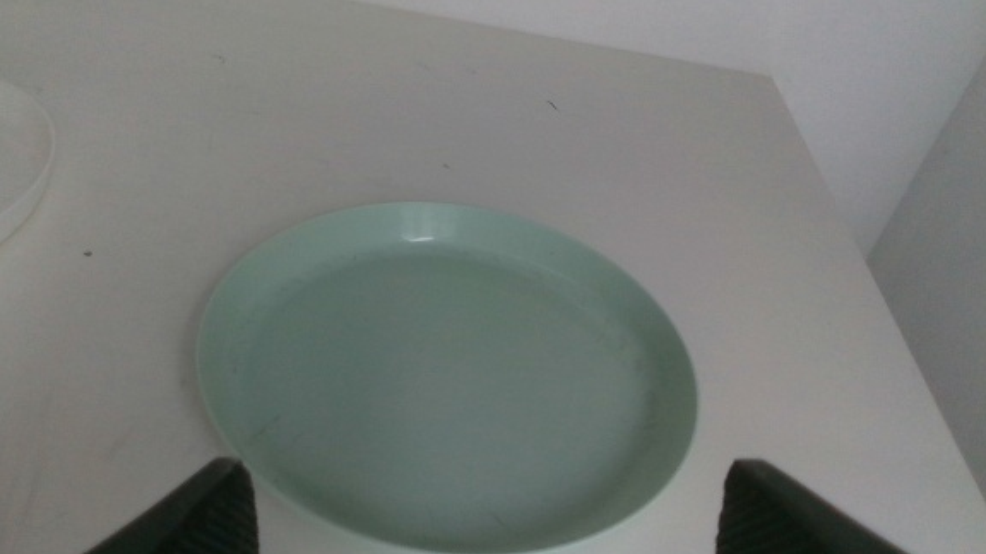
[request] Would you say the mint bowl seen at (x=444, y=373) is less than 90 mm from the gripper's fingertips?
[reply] No.
